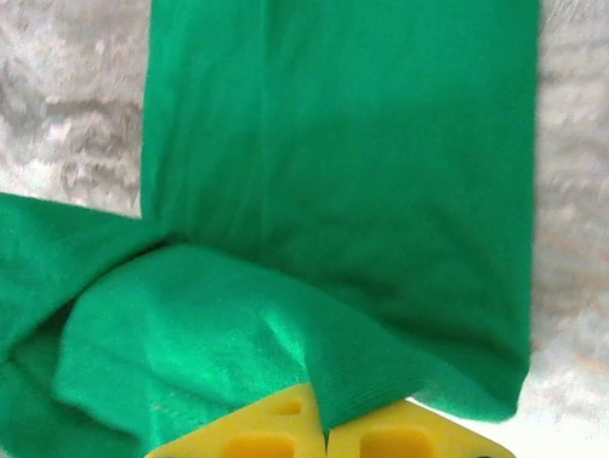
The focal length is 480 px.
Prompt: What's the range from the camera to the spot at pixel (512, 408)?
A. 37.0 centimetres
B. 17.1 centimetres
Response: B

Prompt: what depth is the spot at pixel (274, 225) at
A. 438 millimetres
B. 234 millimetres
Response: B

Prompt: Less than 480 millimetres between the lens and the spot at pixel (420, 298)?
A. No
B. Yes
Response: B

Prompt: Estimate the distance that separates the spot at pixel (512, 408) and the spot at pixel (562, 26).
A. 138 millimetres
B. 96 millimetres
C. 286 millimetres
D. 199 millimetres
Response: A

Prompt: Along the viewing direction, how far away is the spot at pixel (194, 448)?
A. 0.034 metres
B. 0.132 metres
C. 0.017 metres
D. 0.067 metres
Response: D

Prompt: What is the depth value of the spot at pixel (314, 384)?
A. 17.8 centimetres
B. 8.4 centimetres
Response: B

